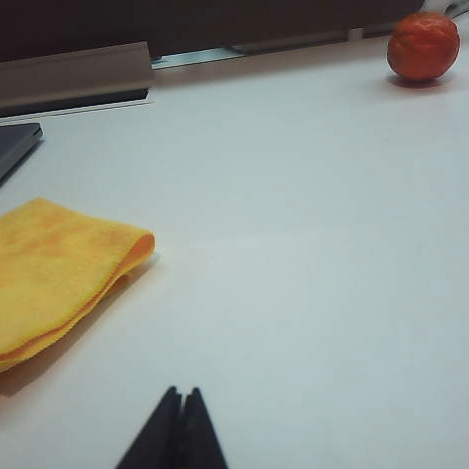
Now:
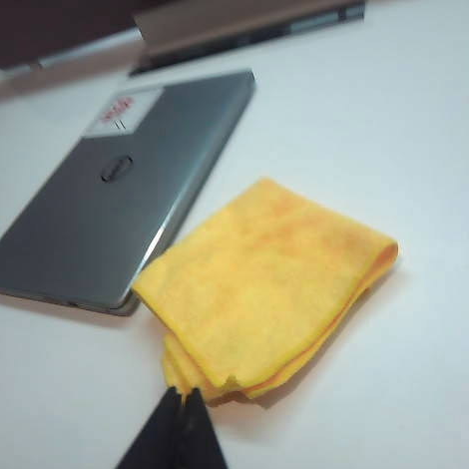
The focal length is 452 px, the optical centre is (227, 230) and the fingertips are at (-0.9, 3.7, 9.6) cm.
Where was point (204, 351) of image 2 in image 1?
out of view
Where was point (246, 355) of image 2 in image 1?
out of view
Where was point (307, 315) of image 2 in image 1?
[64, 301]
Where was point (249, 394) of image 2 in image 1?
out of view
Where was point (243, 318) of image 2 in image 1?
out of view
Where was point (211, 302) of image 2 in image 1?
out of view
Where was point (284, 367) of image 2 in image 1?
[32, 342]
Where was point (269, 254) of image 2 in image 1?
[34, 257]
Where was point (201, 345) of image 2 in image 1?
out of view
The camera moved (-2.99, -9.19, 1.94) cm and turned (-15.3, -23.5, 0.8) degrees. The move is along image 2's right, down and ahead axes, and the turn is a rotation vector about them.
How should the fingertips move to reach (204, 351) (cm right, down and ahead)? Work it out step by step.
In image 1: out of view, so can't triangulate
Estimated depth ~ 28.9 cm
Right of the camera = (x - centre x) * depth / focal length = (204 - 227) * 28.9 / 452 = -1.5 cm
Down from the camera = (y - centre y) * depth / focal length = (351 - 230) * 28.9 / 452 = 7.7 cm
From the fingertips = (right, down, depth) - fingertips = (-1.5, 7.7, 28.9) - (-0.9, 3.7, 9.6) = (-0.6, 4.0, 19.3) cm
Would closing now pinch that exact spot? no
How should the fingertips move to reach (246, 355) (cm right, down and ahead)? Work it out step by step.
In image 1: out of view, so can't triangulate
Estimated depth ~ 28.0 cm
Right of the camera = (x - centre x) * depth / focal length = (246 - 227) * 28.0 / 452 = 1.2 cm
Down from the camera = (y - centre y) * depth / focal length = (355 - 230) * 28.0 / 452 = 7.7 cm
From the fingertips = (right, down, depth) - fingertips = (1.2, 7.7, 28.0) - (-0.9, 3.7, 9.6) = (2.1, 4.0, 18.4) cm
Would closing now pinch that exact spot? no
